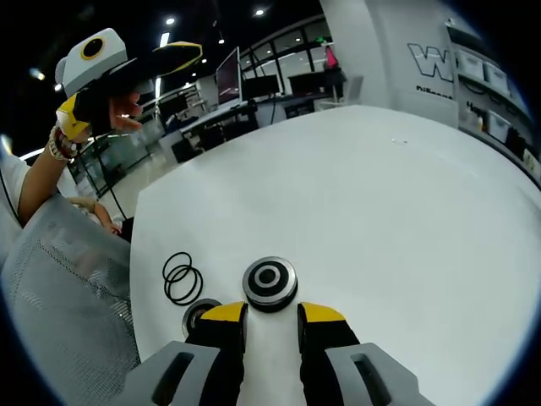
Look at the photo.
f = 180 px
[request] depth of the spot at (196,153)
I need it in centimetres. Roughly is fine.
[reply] 333 cm
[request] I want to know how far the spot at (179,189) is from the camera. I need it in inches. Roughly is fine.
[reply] 14 in
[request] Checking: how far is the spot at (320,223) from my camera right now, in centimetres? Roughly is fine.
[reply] 19 cm
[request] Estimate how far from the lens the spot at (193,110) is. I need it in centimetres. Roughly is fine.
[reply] 333 cm
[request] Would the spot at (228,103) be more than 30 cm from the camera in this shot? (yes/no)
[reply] yes
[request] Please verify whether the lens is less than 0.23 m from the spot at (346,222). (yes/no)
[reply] yes
